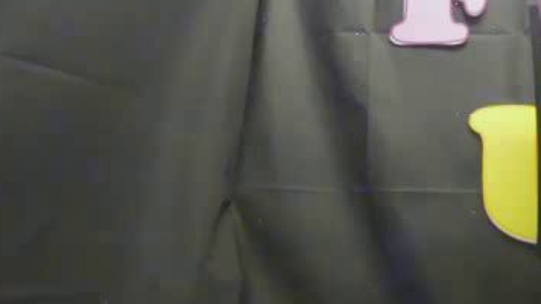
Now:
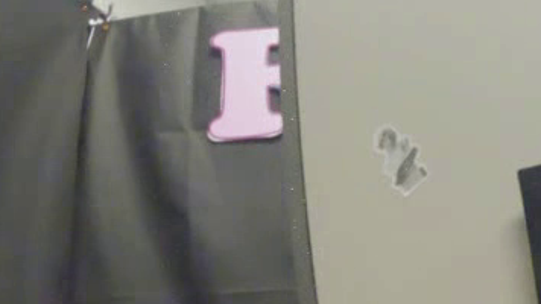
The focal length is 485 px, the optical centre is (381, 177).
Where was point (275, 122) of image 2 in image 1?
[458, 31]
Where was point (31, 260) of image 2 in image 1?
[199, 148]
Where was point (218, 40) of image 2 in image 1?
out of view
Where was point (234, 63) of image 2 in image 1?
out of view
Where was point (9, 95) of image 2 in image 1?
out of view
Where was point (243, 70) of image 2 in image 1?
out of view
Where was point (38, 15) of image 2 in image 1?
out of view
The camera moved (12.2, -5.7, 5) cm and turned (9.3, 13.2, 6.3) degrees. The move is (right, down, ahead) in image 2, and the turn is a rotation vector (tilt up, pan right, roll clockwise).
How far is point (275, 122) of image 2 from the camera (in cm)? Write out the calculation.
In image 1: (458, 31)
Lens distortion: too large to triangulate
Depth by eye ≈ 96.7 cm
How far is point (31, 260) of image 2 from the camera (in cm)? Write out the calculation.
In image 1: (199, 148)
Lens distortion: too large to triangulate
Depth by eye ≈ 74.4 cm
